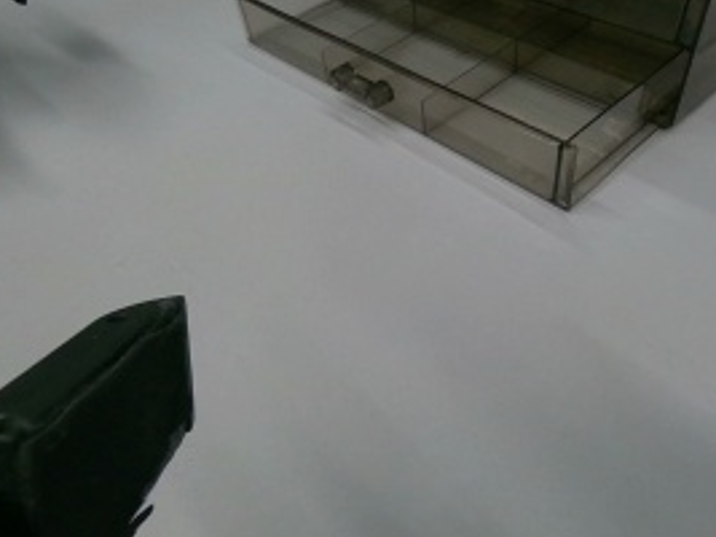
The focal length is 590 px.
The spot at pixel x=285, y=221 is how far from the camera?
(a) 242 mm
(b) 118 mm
a
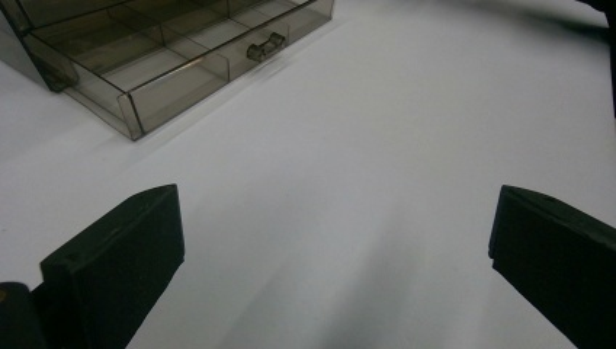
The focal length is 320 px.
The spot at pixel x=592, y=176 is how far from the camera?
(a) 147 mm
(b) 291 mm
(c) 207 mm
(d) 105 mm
c
